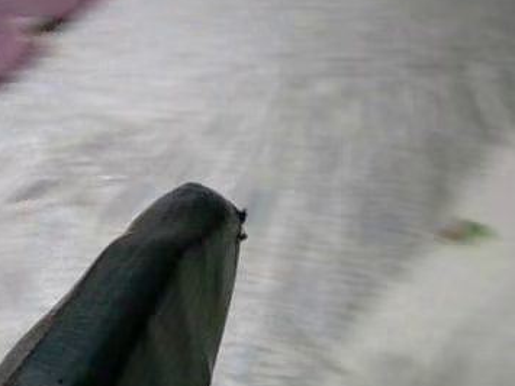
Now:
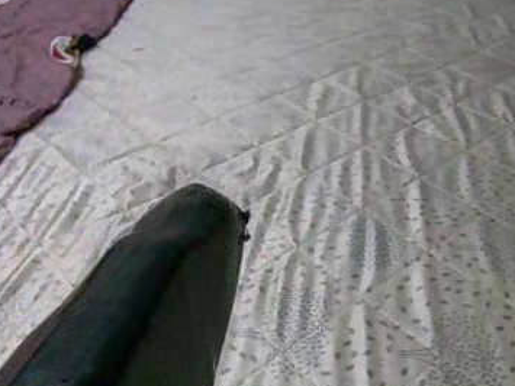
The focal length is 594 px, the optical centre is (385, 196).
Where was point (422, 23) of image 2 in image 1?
[370, 24]
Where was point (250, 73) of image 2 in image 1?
[195, 58]
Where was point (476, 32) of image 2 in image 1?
[416, 34]
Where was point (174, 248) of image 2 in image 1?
on the gripper
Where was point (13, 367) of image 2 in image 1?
on the gripper
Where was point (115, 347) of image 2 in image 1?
on the gripper
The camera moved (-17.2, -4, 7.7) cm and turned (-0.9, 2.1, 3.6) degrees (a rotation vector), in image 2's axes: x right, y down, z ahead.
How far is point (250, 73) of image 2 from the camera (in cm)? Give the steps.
Match in image 1: (195, 58)
Lens distortion: small
Without the rotation = (195, 58) rotated by (0.9, -2.1, -3.6) degrees = (161, 59)
Disparity in x = 161 - 250 = -89 px
Pixels from centre = 161 - 385 = -224 px
Depth = (focal length · move right - pixels from centre · move ahead) / disparity = (594 · (-17.2) - (-224) · 7.7) / (-89) = (-10216.8 - (-1724.8)) / (-89) = -8492 / (-89) = 95.4 cm
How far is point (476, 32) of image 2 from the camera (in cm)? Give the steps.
Match in image 1: (416, 34)
Lens distortion: small
Without the rotation = (416, 34) rotated by (0.9, -2.1, -3.6) degrees = (384, 23)
Disparity in x = 384 - 476 = -92 px
Pixels from centre = 384 - 385 = -1 px
Depth = (focal length · move right - pixels from centre · move ahead) / disparity = (594 · (-17.2) - (-1) · 7.7) / (-92) = (-10216.8 - (-7.7)) / (-92) = -10209.1 / (-92) = 111.0 cm
